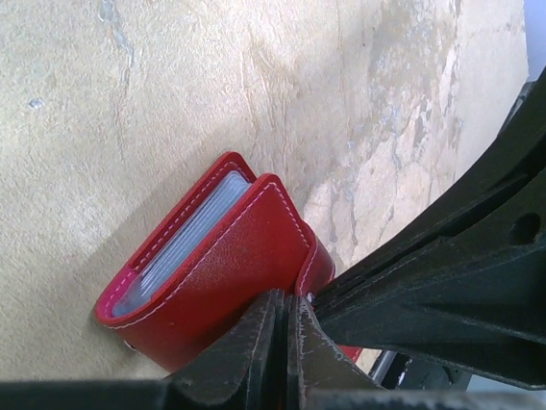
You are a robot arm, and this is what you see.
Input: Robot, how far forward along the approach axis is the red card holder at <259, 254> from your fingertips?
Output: Approx. 0.010 metres
